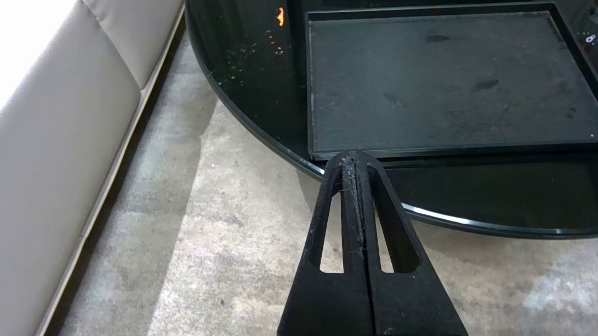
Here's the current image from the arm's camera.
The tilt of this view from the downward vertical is 32 degrees.
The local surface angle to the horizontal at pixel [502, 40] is 1 degree.
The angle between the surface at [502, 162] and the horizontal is 0 degrees.
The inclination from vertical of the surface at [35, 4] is 81 degrees.
